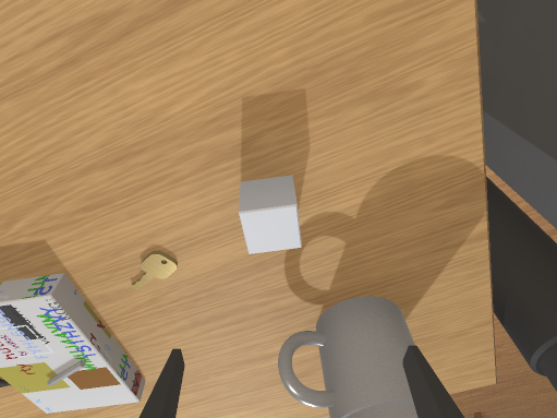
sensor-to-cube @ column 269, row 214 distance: 17.4 cm.
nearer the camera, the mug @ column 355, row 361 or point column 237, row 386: The mug @ column 355, row 361.
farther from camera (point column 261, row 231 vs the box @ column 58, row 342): The box @ column 58, row 342.
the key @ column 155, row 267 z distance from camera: 22.9 cm.
